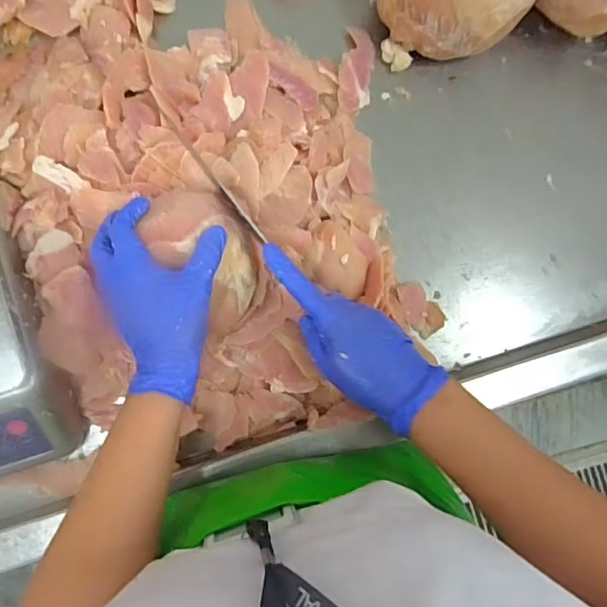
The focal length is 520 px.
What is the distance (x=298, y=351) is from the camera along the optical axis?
491 mm

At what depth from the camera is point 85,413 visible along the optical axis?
19.45 inches

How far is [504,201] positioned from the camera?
1.953ft

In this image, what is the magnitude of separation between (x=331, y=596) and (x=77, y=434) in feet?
1.093

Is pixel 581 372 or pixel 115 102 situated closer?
pixel 115 102

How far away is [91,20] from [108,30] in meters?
0.022

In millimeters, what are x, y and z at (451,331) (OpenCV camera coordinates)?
(148, 29, 562)

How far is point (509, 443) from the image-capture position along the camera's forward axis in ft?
1.280

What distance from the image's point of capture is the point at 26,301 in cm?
44.2

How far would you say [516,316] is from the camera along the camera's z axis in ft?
1.882

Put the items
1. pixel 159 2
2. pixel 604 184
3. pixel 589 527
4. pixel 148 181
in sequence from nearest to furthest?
pixel 589 527 → pixel 148 181 → pixel 159 2 → pixel 604 184

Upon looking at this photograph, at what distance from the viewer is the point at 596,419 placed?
1.474m

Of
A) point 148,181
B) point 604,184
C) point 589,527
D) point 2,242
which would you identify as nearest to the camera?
point 589,527

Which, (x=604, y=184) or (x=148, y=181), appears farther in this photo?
(x=604, y=184)

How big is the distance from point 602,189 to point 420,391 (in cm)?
36.4

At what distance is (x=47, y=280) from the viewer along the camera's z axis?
0.455 m

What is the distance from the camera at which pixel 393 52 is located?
1.886ft

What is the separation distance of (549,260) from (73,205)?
0.491 meters

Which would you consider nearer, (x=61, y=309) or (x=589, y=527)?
(x=589, y=527)

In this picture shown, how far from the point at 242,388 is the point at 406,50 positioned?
39.8 cm

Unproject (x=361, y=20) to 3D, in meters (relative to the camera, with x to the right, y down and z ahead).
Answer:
(0.061, -0.321, 0.596)

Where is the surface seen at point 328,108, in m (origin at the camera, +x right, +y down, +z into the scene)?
(0.022, -0.209, 0.559)

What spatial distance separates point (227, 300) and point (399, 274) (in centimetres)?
20.4
